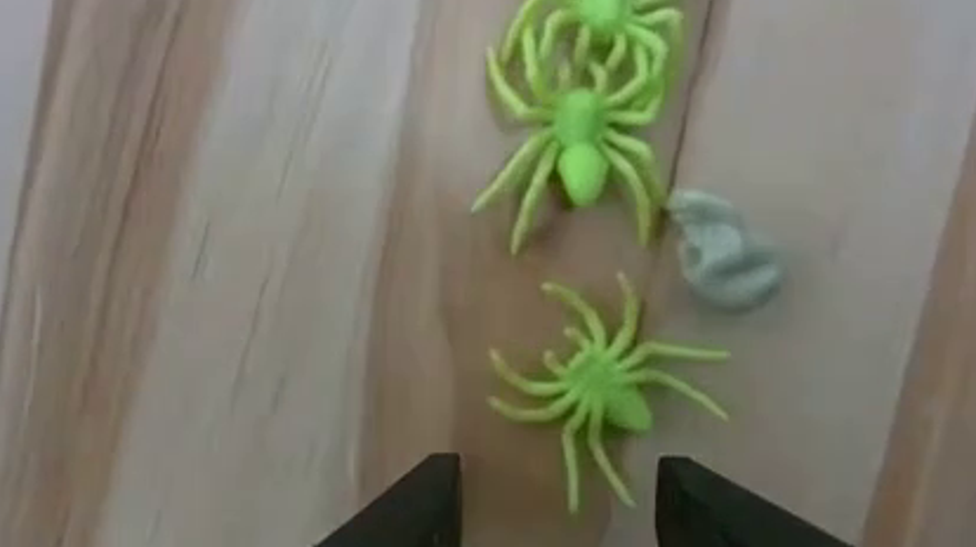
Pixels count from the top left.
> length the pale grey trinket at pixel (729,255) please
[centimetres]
2.1 cm.
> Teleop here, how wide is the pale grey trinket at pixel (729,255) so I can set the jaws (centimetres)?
1.1 cm.
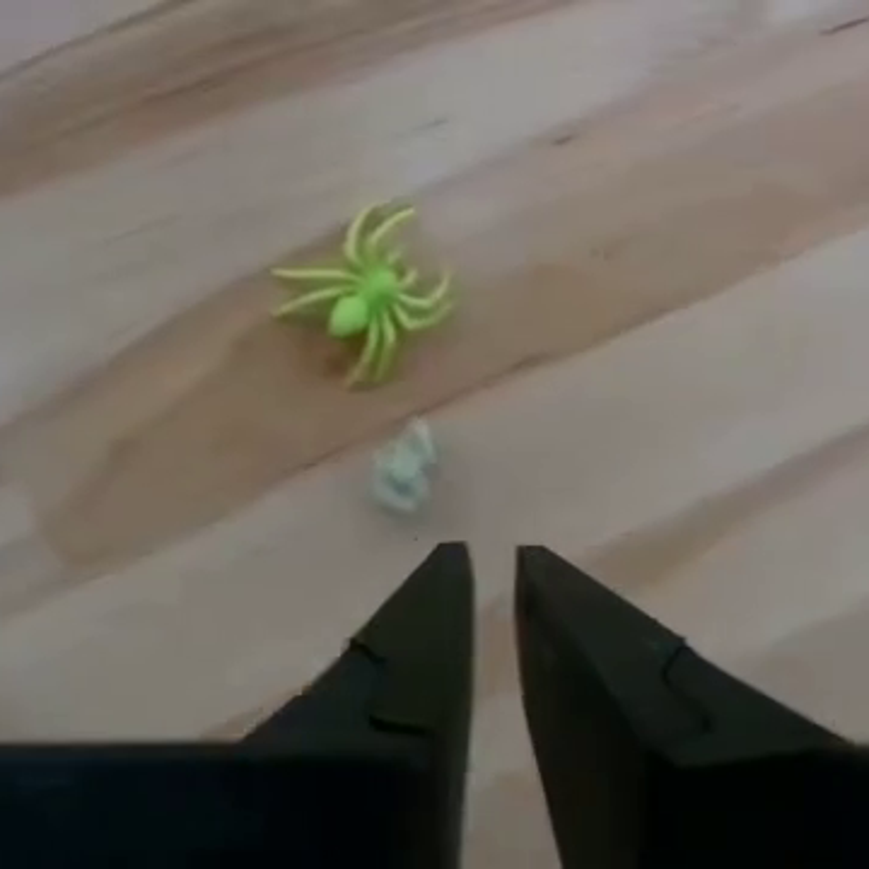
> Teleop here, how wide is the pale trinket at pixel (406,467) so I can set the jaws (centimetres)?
1.3 cm.
